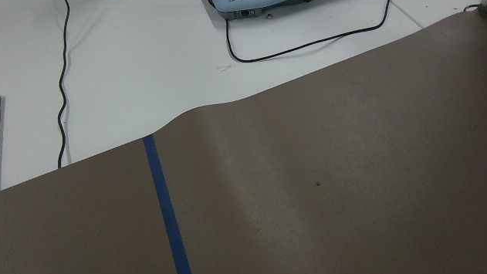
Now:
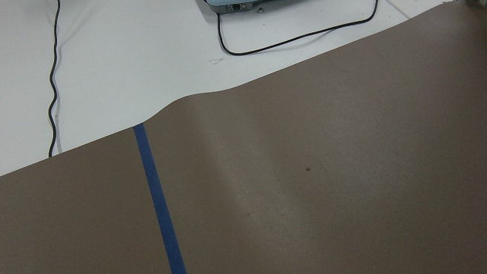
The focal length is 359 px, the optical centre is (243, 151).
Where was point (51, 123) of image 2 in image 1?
[60, 130]
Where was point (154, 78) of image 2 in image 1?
[163, 85]
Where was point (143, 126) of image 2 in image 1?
[152, 137]
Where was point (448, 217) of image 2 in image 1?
[460, 236]
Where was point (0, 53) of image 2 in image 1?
[10, 58]
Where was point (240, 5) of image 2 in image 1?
[248, 11]
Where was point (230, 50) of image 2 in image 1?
[238, 57]
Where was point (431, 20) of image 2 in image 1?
[443, 31]
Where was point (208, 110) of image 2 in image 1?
[218, 122]
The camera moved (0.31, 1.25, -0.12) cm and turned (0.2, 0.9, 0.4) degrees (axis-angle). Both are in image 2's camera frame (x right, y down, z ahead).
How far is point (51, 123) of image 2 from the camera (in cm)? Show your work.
Same point in image 1: (60, 130)
Lens distortion: small
Without the rotation = (60, 130) rotated by (-0.2, -0.9, -0.4) degrees = (53, 132)
Shift in y = 132 − 123 = 9 px, too small to triangulate
Estimated depth ≈ 51.6 cm
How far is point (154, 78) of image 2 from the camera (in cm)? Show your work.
Same point in image 1: (163, 85)
Lens distortion: small
Without the rotation = (163, 85) rotated by (-0.2, -0.9, -0.4) degrees = (157, 87)
Shift in y = 87 − 78 = 9 px, too small to triangulate
Estimated depth ≈ 54.2 cm
